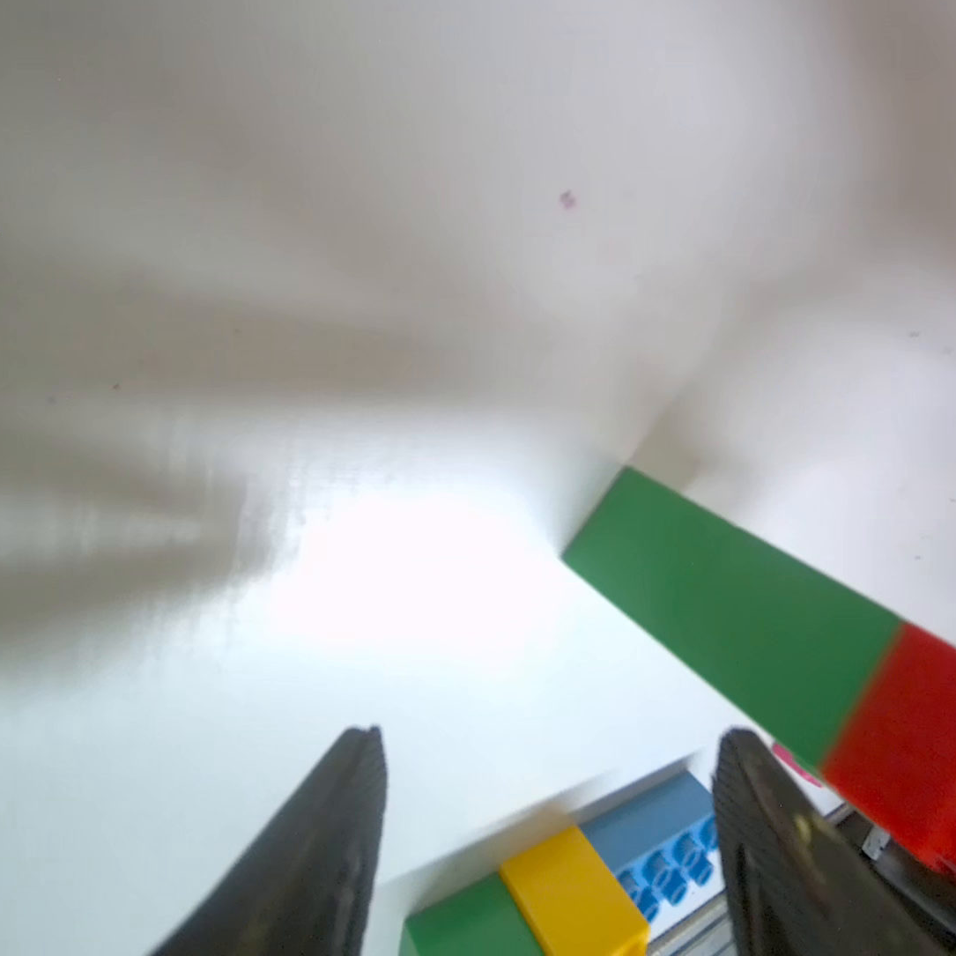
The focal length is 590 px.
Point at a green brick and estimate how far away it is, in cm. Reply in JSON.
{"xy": [773, 631], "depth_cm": 12.6}
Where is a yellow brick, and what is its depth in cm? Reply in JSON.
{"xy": [579, 909], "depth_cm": 17.9}
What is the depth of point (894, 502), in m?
0.28
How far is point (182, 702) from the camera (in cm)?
11.2
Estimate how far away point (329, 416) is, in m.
0.11
